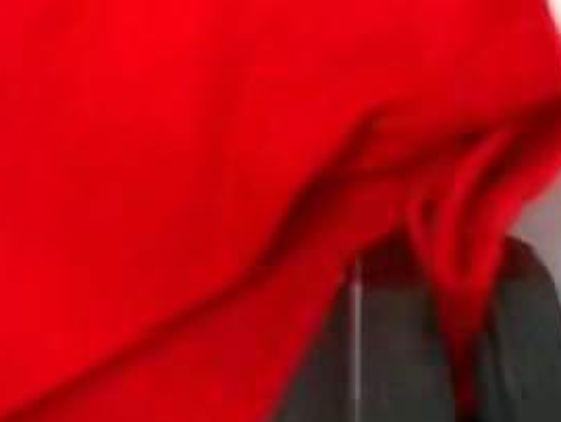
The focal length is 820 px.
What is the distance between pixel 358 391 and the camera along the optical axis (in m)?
0.064

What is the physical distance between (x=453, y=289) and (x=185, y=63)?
5.9cm

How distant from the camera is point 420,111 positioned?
3.55 inches

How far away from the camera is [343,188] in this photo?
0.325 ft

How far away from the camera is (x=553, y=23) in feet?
0.286

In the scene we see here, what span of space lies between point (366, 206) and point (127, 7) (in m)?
0.050

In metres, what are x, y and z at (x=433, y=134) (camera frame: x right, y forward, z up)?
(0.017, 0.089, 0.009)

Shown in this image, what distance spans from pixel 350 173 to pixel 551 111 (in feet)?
0.083

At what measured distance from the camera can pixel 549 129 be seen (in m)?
0.085

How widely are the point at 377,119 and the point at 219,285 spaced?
0.102ft

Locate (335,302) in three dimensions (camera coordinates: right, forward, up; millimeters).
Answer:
(5, 70, -8)

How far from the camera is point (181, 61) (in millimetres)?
115

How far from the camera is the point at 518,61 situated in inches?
3.36

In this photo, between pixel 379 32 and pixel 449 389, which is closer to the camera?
pixel 449 389

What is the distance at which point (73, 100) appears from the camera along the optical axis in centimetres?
12.5

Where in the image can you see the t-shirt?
(98, 188)

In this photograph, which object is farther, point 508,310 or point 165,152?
point 165,152
